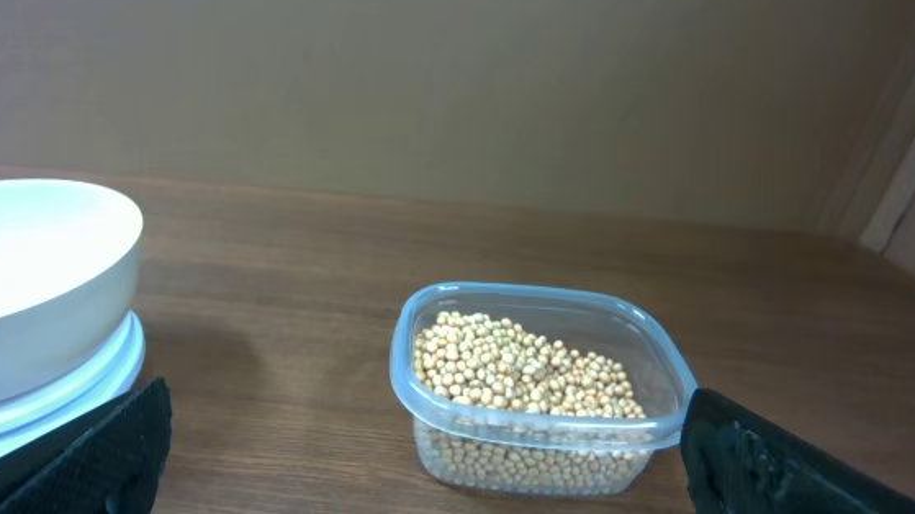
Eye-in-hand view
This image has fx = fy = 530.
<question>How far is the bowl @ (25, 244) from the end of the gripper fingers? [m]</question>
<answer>0.37 meters</answer>
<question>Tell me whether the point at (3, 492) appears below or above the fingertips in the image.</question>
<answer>below</answer>
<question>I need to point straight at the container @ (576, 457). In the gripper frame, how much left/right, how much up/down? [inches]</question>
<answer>3 inches to the right; 6 inches down</answer>
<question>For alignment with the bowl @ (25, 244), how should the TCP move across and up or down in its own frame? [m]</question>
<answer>0.27 meters to the left; 0.09 meters down</answer>
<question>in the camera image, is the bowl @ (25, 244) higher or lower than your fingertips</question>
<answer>higher</answer>
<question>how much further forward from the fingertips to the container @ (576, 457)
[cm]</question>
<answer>12 centimeters</answer>
